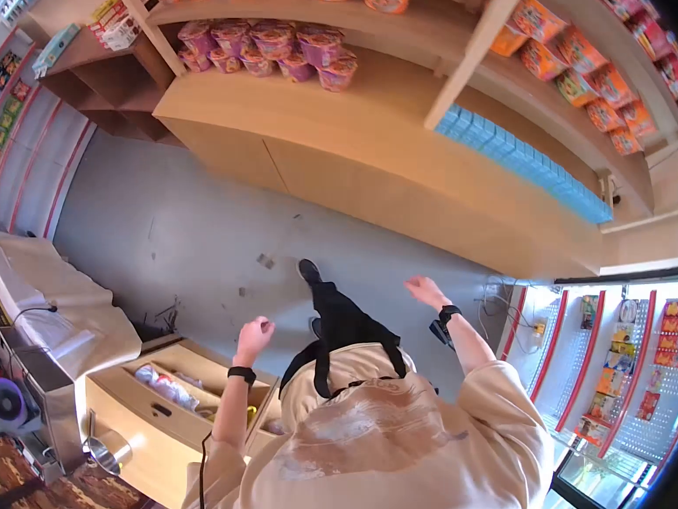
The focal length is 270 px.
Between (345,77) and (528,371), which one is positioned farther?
(528,371)

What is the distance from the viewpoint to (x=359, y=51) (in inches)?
27.68

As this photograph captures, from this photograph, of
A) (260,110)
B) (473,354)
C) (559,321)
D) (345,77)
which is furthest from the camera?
(559,321)

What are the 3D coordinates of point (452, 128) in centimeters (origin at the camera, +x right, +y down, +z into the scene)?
(35.6, -38.0, 71.5)

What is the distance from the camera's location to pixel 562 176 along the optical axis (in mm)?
650

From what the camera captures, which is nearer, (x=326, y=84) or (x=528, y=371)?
(x=326, y=84)

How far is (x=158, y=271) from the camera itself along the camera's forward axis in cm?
141.1

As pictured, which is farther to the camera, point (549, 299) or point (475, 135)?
point (549, 299)

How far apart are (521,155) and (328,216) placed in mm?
933

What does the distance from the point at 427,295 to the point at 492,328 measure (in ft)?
3.936

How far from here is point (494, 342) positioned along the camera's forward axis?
1.440m

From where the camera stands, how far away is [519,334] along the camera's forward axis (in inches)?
50.95

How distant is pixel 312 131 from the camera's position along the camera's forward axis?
0.853m

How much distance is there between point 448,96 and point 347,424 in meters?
0.754

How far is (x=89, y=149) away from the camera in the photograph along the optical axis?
145.9 cm

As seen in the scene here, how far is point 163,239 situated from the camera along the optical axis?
1421 mm

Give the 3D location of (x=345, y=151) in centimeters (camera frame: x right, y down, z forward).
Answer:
(2.6, -34.6, 86.7)

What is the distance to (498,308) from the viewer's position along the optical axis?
145.1 centimetres

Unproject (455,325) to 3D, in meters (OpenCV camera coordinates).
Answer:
(0.256, 0.156, 0.542)

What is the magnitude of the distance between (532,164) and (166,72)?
1.354 m

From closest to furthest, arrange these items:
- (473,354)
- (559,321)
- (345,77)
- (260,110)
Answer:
(473,354)
(345,77)
(260,110)
(559,321)

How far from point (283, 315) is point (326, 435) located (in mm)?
1221

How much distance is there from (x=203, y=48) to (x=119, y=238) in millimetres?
1477
